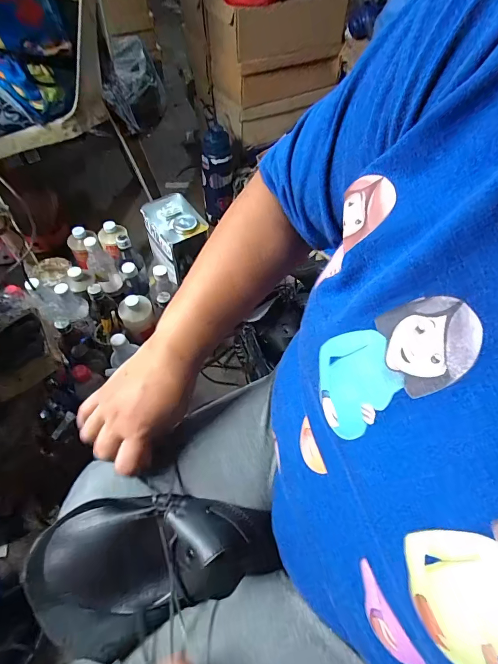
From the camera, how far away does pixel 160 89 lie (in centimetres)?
150.5

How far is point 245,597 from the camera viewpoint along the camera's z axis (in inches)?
12.69

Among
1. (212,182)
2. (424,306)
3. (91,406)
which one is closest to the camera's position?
(424,306)

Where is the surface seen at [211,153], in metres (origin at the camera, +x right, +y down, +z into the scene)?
(-0.102, -0.483, 0.991)

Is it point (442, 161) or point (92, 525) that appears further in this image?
point (92, 525)

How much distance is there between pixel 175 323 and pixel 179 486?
15.3 centimetres

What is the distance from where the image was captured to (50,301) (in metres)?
0.783

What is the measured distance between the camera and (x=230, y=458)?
0.357m

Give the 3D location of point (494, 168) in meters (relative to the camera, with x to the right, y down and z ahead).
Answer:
(0.106, -0.071, 0.158)

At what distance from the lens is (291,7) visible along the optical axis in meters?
0.859

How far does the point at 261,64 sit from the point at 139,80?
0.687 meters

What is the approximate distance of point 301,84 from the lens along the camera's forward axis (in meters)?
1.000

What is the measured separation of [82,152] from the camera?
1288mm

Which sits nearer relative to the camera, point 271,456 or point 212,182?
point 271,456

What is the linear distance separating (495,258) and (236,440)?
27.6cm

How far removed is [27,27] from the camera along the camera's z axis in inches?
24.67

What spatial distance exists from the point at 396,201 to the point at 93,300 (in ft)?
2.385

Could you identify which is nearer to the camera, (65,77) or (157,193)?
(65,77)

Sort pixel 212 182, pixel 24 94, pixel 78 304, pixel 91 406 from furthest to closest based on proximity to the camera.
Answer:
pixel 212 182, pixel 78 304, pixel 24 94, pixel 91 406

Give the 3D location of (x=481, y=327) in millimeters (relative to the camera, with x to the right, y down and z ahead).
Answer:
(101, -2, 159)

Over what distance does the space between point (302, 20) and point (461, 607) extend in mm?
1158

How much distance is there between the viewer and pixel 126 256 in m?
0.893

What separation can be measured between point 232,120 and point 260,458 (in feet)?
3.328
